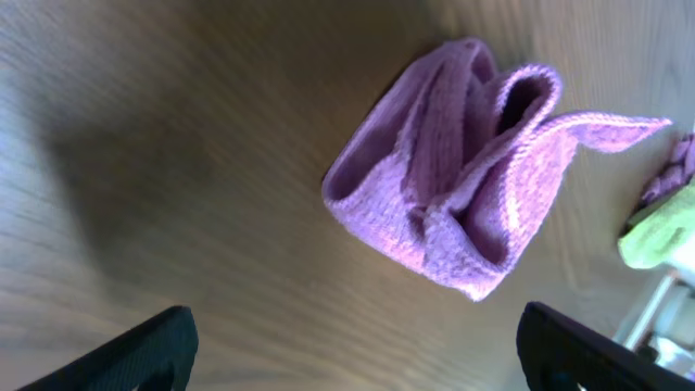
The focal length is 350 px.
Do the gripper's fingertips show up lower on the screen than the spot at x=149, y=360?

No

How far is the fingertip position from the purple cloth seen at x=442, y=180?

Roughly 7 cm

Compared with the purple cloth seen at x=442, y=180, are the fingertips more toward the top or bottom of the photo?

Bottom

